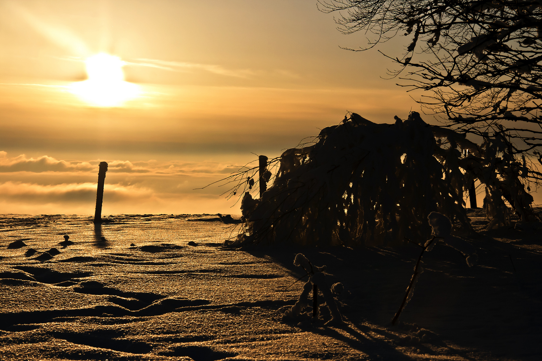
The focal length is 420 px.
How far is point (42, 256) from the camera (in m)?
5.789
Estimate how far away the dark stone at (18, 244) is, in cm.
687.9
